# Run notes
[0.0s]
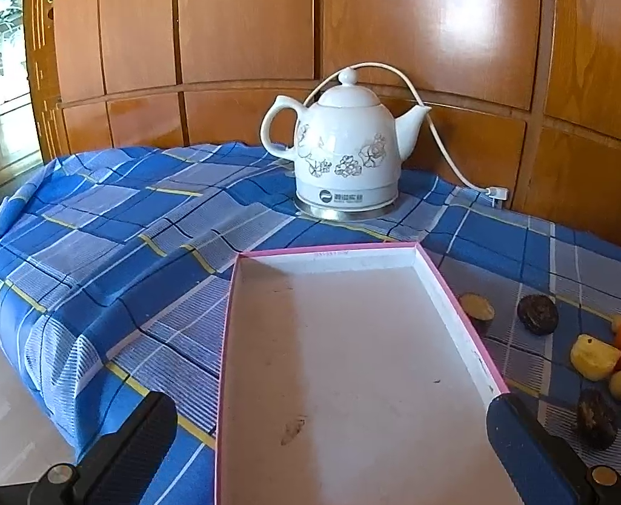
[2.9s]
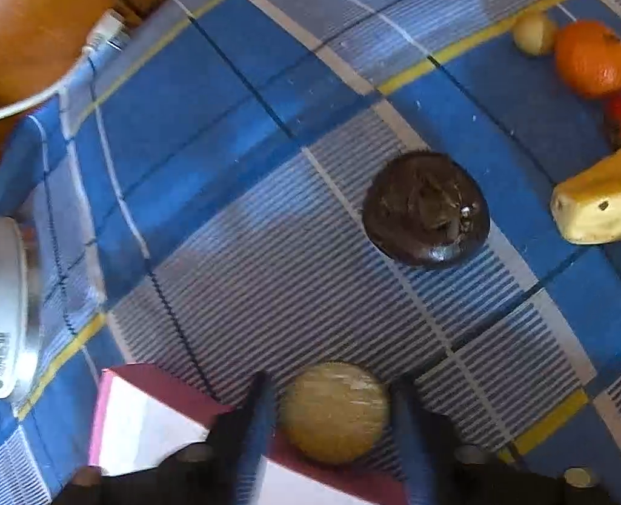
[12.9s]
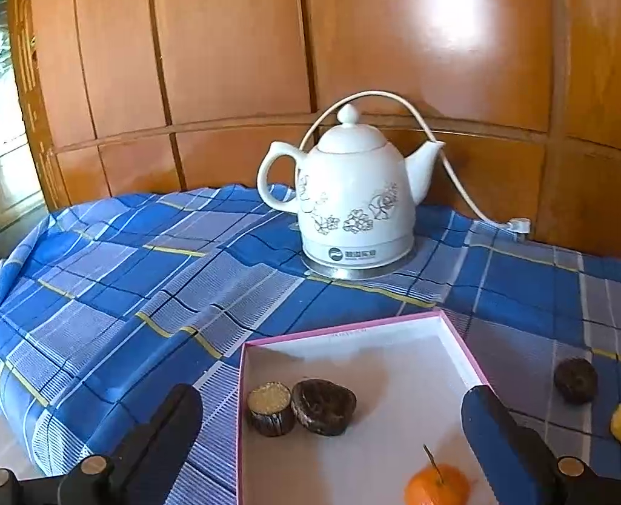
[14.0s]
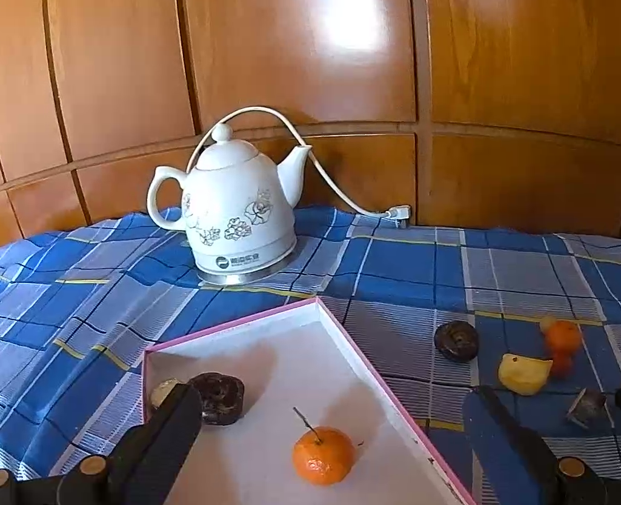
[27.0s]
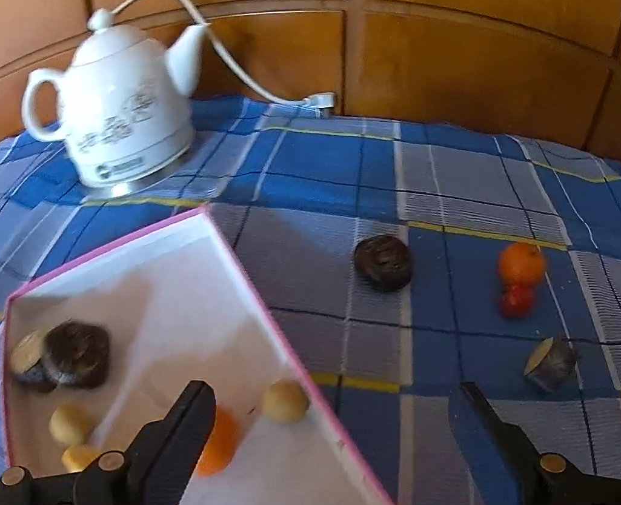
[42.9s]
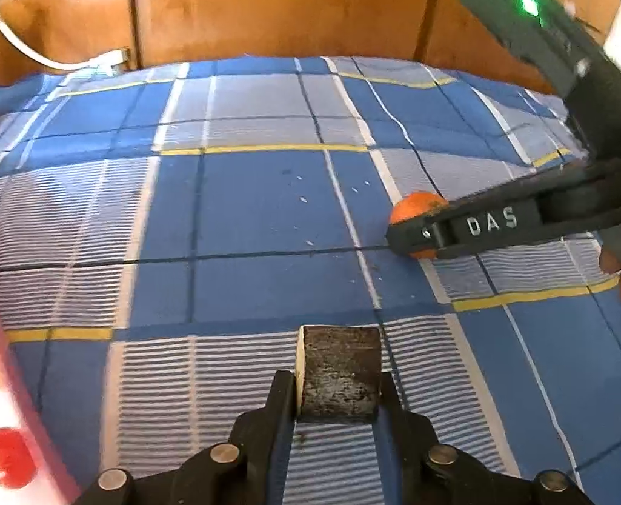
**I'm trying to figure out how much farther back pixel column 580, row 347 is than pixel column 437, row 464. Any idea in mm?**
115

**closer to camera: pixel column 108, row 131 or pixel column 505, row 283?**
pixel column 505, row 283

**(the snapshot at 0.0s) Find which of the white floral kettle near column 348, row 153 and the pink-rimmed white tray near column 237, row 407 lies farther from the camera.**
white floral kettle

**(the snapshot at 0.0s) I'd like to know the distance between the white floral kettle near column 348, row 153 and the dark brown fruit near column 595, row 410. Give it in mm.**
383

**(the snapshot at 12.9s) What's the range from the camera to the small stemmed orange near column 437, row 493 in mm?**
174

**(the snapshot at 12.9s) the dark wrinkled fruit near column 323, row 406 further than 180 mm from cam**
yep

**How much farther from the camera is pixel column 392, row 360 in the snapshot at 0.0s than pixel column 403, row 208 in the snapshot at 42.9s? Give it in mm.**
72

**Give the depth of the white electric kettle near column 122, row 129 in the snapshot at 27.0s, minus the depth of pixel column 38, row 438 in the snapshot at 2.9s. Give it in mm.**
123

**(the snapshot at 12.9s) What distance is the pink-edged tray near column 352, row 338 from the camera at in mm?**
331

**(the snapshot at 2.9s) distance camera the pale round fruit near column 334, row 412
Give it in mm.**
114

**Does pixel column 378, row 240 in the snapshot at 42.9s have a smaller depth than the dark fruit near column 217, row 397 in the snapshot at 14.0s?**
yep

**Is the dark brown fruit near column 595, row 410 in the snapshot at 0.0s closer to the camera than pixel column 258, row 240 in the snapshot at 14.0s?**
yep

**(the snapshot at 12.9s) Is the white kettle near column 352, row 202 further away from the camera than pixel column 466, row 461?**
yep

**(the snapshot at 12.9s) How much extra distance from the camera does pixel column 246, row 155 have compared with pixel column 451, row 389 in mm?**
446

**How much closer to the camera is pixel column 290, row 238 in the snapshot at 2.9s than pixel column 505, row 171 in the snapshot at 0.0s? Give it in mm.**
384

